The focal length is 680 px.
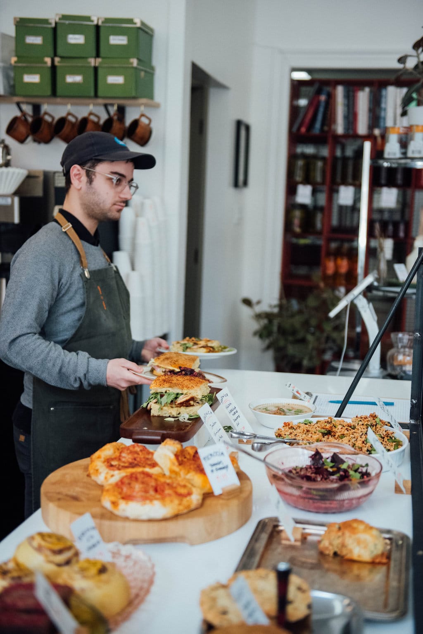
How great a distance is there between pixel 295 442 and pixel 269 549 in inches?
20.7

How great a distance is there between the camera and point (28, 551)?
1013 millimetres

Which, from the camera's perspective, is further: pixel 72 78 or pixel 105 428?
pixel 72 78

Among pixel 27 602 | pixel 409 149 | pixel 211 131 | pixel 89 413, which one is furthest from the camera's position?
pixel 211 131

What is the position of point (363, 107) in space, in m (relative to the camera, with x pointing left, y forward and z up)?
(-1.27, 5.67, 1.75)

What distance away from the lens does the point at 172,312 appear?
396 cm

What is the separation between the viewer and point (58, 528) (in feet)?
4.11

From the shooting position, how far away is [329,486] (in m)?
1.32

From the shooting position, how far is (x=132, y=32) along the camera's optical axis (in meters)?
3.48

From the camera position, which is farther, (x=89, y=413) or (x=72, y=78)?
(x=72, y=78)

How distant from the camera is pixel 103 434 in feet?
7.62

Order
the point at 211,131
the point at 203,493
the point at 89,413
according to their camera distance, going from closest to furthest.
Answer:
the point at 203,493 → the point at 89,413 → the point at 211,131

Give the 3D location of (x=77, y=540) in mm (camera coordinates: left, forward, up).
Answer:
(214, 1082, -356)

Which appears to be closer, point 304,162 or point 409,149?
point 409,149

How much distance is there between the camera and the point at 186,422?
5.88 ft

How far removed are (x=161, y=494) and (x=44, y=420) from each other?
108 cm

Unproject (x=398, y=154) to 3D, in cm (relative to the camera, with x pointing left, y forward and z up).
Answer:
(-93, 337, 81)

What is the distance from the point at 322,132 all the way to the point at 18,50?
9.64ft

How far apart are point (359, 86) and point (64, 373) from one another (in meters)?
4.74

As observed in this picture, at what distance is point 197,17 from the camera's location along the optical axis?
4035 mm

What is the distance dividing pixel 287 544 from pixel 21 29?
3.28 m

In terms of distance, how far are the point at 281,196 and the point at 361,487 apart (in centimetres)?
460

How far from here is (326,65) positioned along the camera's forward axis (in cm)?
544
